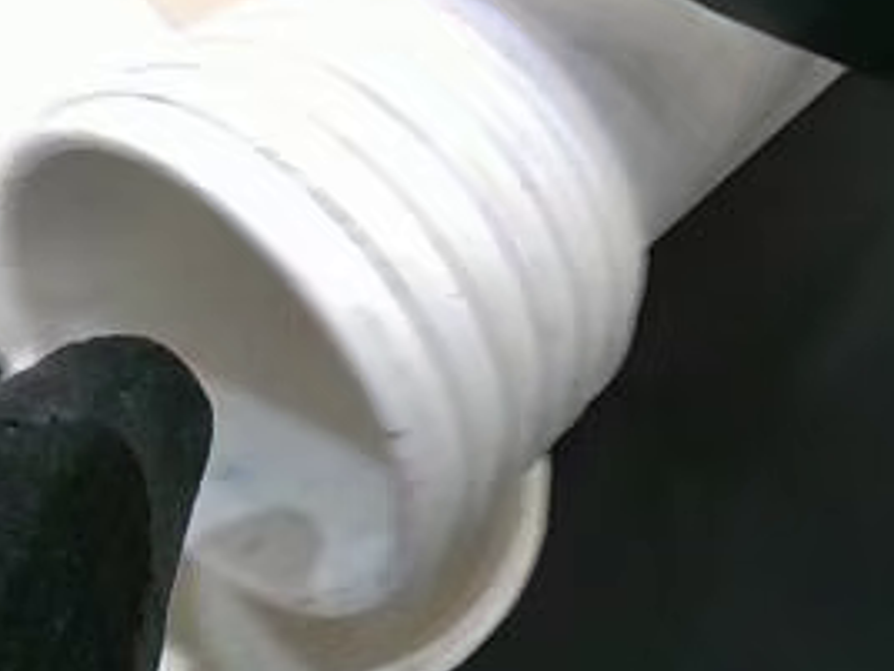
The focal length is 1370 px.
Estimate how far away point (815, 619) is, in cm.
20.4
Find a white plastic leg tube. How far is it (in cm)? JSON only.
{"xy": [381, 198], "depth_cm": 10.7}
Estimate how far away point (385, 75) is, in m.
0.11
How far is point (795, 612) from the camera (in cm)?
20.3
